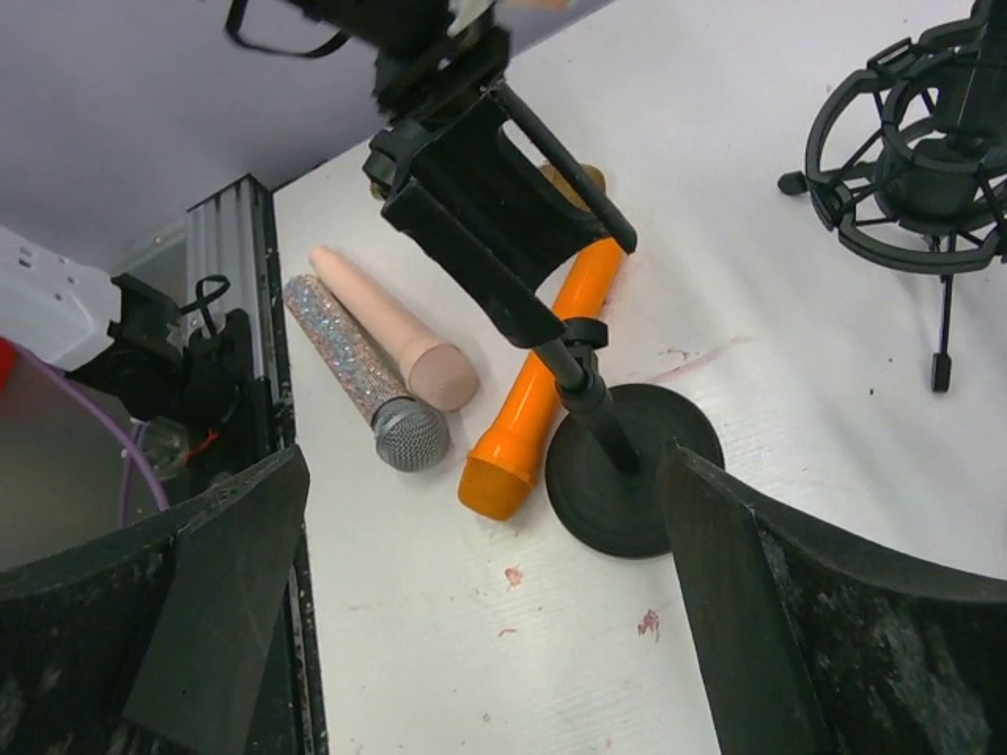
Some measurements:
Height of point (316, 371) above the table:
0.00 metres
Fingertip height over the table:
0.27 metres
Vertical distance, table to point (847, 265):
0.00 metres
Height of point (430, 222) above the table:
0.31 metres
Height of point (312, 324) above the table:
0.03 metres
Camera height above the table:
0.40 metres
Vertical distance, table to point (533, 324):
0.29 metres
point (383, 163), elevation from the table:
0.30 metres
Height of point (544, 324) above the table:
0.29 metres
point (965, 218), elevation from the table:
0.17 metres
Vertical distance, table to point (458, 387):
0.02 metres
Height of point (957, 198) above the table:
0.18 metres
